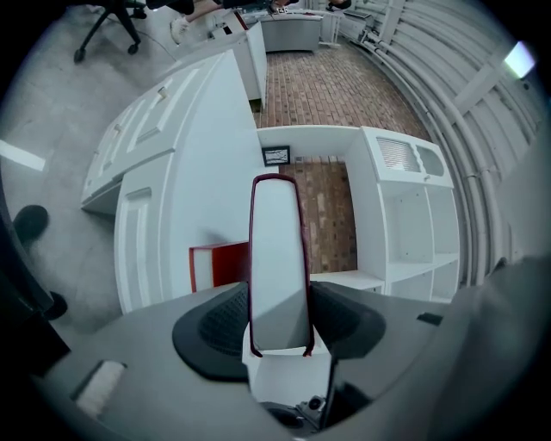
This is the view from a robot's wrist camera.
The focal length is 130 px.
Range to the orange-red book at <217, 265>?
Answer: 147 millimeters
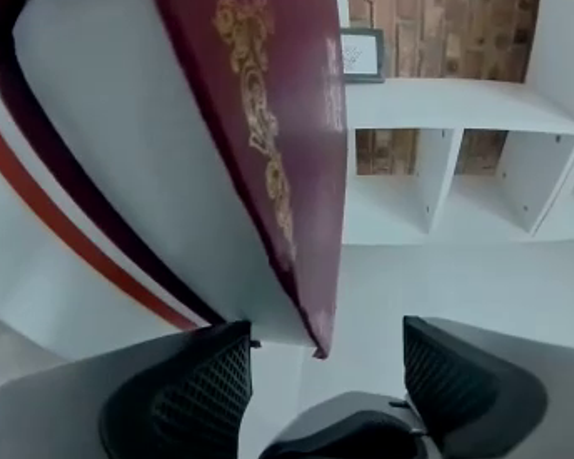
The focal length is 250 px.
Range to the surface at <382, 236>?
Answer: 519 millimeters
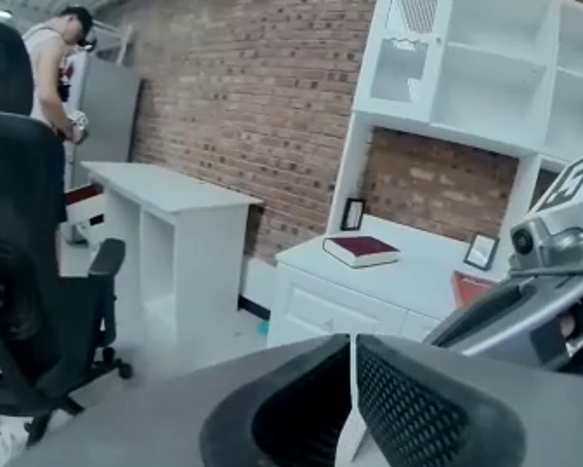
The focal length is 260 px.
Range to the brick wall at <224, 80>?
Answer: 1626 millimeters
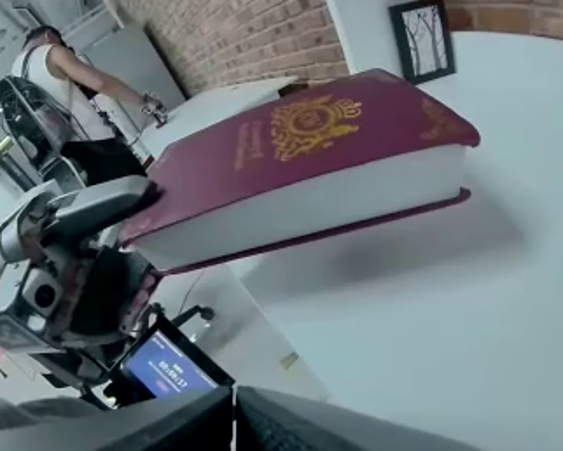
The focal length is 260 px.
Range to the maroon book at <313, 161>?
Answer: 153 millimeters
